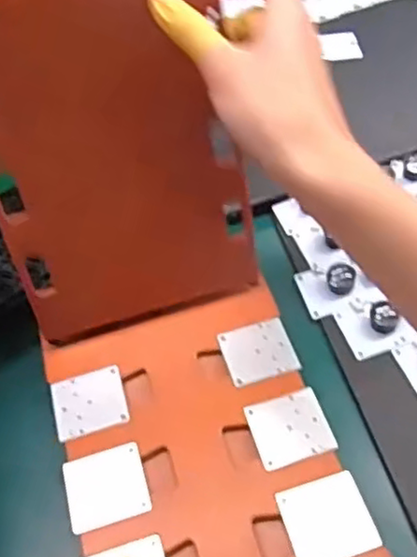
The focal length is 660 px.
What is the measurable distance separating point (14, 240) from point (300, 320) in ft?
0.723

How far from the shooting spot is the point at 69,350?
1.542ft

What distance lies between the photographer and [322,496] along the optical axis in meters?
0.395

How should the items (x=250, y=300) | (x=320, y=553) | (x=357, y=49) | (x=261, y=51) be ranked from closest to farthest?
(x=261, y=51), (x=320, y=553), (x=250, y=300), (x=357, y=49)

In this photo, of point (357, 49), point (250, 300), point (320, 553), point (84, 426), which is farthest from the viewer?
point (357, 49)

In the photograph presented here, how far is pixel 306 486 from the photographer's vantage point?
1.311 feet

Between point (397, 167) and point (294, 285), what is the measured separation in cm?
15.7

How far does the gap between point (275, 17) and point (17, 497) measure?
34.8cm

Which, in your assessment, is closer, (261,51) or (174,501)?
(261,51)

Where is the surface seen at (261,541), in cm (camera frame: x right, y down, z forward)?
(3.0, 15.0, 38.2)

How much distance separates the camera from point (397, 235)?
29.5 cm

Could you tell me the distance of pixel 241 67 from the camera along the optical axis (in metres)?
0.316

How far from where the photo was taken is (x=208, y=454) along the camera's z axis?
418 mm

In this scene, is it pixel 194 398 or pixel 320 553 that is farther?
pixel 194 398

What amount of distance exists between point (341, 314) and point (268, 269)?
0.071 metres

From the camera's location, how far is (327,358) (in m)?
0.489

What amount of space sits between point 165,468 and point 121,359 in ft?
0.284

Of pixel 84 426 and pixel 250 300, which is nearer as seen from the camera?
pixel 84 426

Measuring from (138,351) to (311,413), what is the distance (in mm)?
128

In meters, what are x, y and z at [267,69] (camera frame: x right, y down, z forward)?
(0.029, -0.101, 0.314)

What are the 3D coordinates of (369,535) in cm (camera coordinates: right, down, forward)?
(9.1, 14.5, 37.9)

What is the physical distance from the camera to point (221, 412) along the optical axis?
0.435 meters

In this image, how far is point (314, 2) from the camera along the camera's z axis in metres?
0.760
